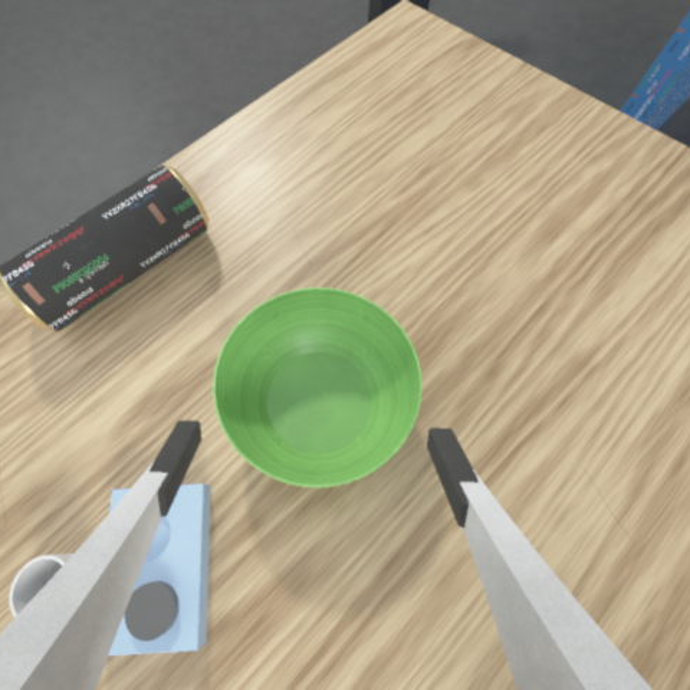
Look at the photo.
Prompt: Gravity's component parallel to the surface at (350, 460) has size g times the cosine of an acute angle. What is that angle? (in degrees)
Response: ~40°

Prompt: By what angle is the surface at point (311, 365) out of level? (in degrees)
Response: ~0°

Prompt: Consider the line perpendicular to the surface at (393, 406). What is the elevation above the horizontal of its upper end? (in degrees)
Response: ~36°

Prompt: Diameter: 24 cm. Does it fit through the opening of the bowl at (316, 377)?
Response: No

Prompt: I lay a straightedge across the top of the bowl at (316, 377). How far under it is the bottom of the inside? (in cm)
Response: ~5 cm

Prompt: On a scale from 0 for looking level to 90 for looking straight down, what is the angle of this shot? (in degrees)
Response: ~67°

